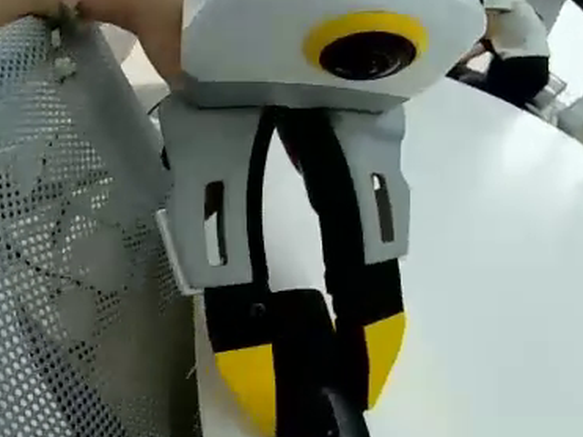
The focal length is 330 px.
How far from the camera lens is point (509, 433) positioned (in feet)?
0.435

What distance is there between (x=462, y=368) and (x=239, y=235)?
152mm

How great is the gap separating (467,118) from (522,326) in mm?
407

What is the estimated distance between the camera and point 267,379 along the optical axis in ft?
0.362

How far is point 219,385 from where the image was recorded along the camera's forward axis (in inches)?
5.38

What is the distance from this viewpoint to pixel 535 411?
0.144m

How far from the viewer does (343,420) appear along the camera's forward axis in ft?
0.392

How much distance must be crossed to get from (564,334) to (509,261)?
0.082 metres

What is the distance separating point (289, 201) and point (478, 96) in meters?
0.670

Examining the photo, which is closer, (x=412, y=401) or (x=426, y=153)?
(x=412, y=401)

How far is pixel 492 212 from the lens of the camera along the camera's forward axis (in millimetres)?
289

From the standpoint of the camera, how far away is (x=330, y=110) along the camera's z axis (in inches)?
4.61

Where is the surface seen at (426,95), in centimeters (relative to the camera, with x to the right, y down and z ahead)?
(22.9, -22.7, 52.1)

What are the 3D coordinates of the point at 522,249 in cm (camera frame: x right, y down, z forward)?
(21.8, 1.7, 26.0)

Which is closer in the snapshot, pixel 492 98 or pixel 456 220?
pixel 456 220

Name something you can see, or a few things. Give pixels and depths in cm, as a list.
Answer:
- table (549,297): 22.1 cm
- remote control (308,349): 14.2 cm

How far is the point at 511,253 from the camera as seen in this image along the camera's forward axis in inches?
9.84

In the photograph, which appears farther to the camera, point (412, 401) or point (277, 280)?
point (277, 280)
